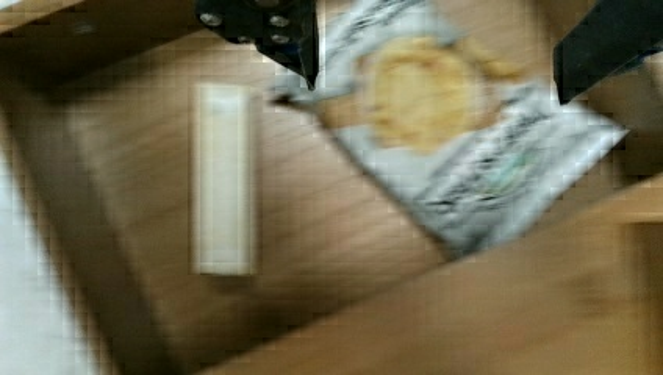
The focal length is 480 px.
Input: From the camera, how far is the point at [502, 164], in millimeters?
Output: 293 mm.
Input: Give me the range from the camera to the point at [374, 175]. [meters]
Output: 0.316 m.
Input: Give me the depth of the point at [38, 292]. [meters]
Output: 0.348 m.
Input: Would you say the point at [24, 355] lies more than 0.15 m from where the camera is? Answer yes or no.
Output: Yes.
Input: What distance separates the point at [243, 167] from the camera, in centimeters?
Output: 29.5 cm.
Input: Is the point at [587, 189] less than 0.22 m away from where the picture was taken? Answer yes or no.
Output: No.
